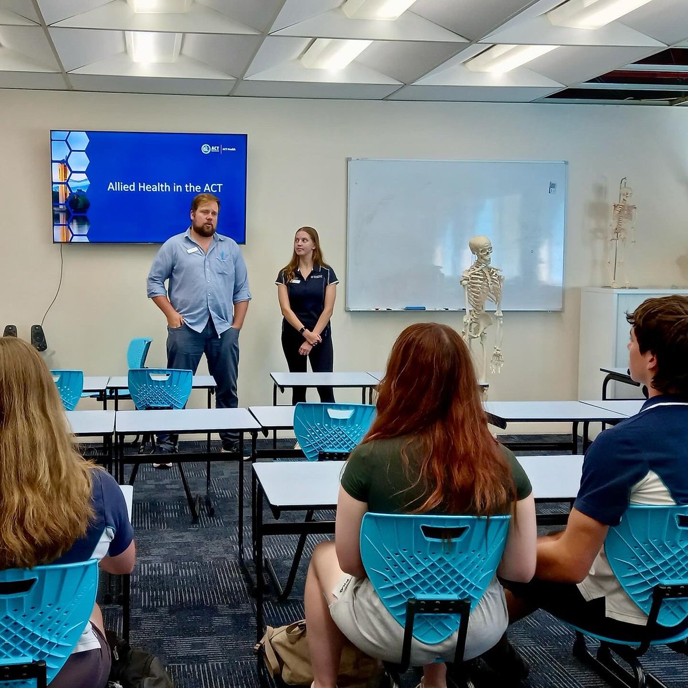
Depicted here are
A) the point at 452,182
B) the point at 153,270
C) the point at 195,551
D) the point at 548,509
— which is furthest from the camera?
the point at 452,182

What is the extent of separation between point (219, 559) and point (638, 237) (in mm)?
4757

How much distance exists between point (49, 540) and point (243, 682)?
4.02 feet

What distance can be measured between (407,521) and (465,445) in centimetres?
21

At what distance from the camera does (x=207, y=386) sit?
15.1 feet

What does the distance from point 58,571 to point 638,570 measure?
1.31 meters

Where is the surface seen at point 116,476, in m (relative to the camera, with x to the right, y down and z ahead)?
(-1.23, 0.72, 4.28)

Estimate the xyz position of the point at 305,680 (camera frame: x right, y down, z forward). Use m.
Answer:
(-0.11, 0.98, 2.29)

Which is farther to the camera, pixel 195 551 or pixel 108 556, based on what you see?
pixel 195 551

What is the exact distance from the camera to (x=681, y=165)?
6.72m

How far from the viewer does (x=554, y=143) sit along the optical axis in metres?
6.52

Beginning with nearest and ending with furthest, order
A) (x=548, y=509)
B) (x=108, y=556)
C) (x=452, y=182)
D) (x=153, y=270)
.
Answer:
(x=108, y=556)
(x=548, y=509)
(x=153, y=270)
(x=452, y=182)

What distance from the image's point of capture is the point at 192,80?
5.49m

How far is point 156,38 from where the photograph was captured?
5094 mm

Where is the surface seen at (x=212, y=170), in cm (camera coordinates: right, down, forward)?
(-100, -132, 603)

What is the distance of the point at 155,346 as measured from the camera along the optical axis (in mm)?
6168

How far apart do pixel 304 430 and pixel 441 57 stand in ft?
9.41

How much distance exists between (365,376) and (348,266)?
165 cm

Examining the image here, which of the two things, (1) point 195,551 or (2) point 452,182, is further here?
(2) point 452,182

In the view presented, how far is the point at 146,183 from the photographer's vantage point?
5961 mm

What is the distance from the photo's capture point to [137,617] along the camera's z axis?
2990mm

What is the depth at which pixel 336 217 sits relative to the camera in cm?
630

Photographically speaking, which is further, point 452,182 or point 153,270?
point 452,182
